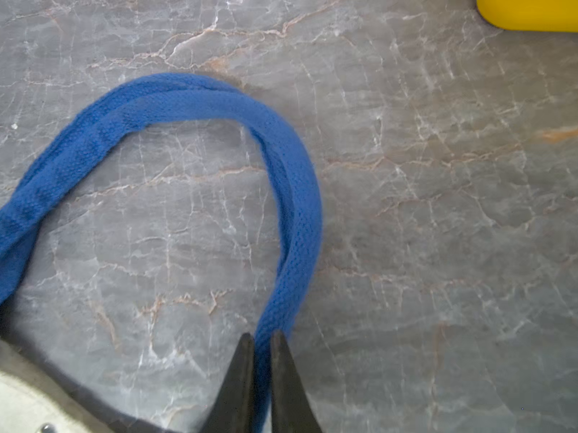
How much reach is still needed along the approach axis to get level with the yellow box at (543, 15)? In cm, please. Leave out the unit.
10.2
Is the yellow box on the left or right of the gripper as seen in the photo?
right
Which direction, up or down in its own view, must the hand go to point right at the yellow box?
up
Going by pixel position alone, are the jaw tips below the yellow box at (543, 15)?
yes
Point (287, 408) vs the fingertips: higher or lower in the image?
lower
